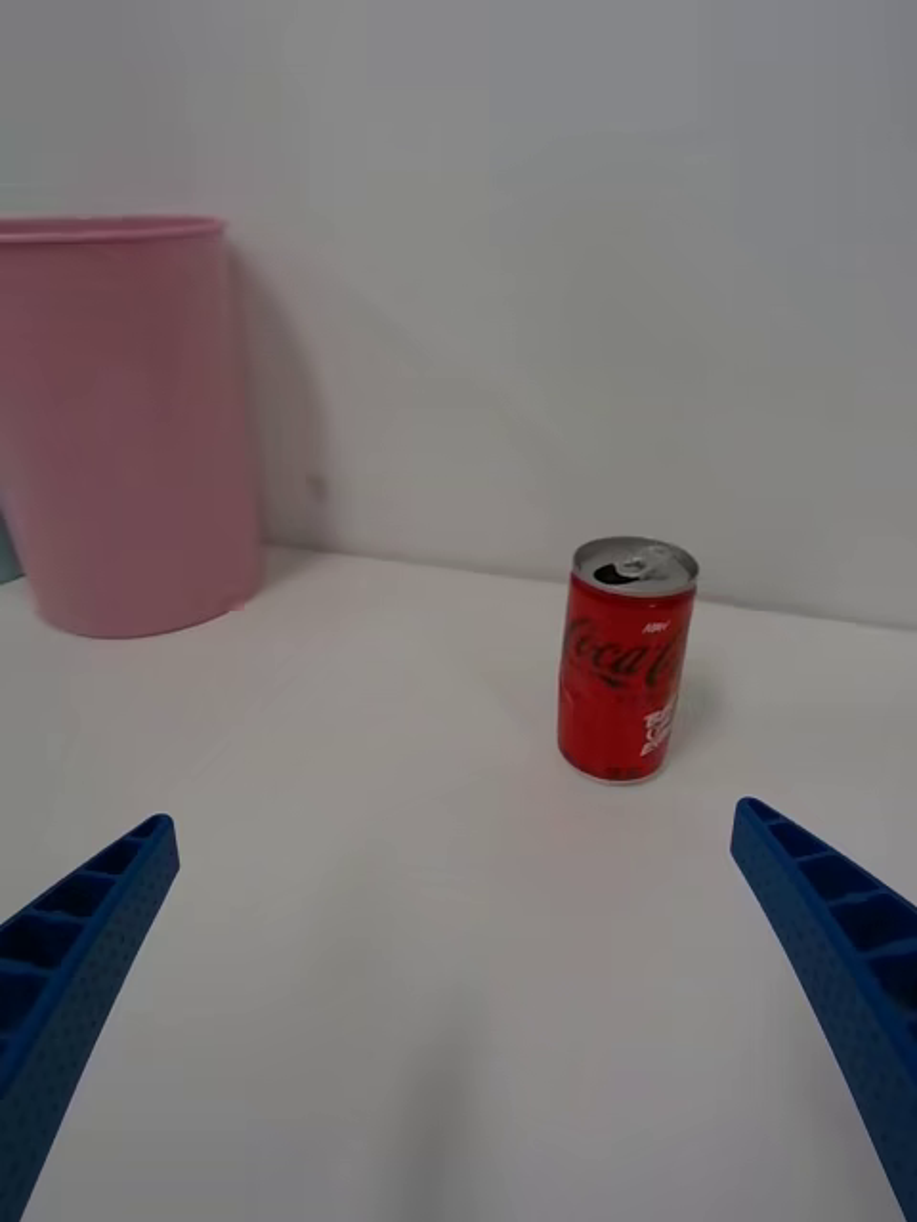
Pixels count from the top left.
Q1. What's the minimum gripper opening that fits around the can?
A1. 5.1 centimetres.

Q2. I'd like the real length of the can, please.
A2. 11.0 centimetres.

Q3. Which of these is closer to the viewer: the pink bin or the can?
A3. The can.

